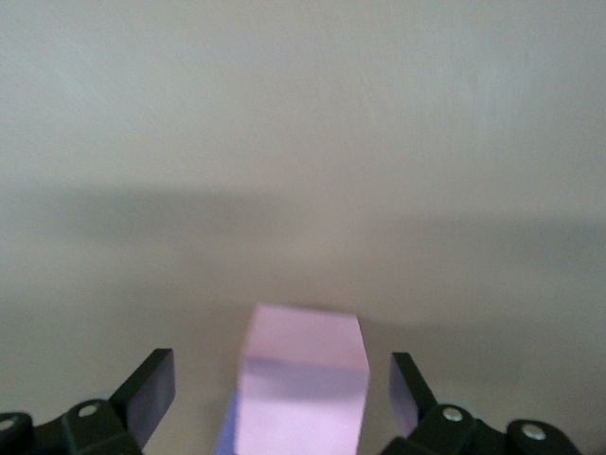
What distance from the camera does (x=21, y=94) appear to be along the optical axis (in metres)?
0.211

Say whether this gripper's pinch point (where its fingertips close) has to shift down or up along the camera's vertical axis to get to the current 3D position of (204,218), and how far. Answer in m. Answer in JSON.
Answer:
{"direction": "up", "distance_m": 0.070}

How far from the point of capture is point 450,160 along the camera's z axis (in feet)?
0.693

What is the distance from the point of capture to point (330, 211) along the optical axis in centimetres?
22.0

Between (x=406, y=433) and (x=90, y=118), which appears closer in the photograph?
(x=406, y=433)

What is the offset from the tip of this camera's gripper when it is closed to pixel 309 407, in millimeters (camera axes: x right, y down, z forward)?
(12, 21, 9)

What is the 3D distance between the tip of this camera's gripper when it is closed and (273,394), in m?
0.018

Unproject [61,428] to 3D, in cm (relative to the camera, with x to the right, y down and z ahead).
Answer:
(-6.8, 5.5, 10.1)

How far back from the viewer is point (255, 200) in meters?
0.220

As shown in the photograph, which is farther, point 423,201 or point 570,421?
point 570,421

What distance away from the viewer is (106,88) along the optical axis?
8.22 inches

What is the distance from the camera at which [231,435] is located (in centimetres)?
23.4

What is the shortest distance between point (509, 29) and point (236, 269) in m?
0.205

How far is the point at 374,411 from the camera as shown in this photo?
0.247m

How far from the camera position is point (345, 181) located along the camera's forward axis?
0.216 metres

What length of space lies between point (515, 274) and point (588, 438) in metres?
0.130

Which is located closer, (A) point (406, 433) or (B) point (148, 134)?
(A) point (406, 433)

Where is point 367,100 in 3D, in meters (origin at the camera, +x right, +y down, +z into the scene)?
(0.035, -0.073, 0.206)

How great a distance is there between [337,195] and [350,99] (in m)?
0.055

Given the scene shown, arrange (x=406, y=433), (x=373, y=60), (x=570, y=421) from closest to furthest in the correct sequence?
(x=406, y=433) → (x=373, y=60) → (x=570, y=421)

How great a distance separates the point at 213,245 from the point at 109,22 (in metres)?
0.137

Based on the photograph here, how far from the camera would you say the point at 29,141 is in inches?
8.52

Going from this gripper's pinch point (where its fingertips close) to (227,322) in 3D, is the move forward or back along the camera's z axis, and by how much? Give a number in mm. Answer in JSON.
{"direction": "forward", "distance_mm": 73}

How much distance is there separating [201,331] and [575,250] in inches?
9.38

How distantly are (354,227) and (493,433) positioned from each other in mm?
134

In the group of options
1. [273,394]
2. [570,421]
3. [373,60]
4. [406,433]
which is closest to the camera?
[406,433]

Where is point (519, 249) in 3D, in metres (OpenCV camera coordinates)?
(0.129, 0.011, 0.221)
